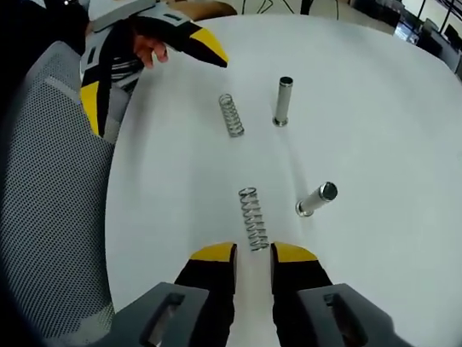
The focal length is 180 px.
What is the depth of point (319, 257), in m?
0.130
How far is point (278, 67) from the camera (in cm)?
23.0
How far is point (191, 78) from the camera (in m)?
0.229
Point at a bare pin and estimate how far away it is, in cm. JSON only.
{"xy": [314, 198], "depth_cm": 10.7}
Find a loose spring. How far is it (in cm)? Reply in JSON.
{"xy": [254, 217], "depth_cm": 14.8}
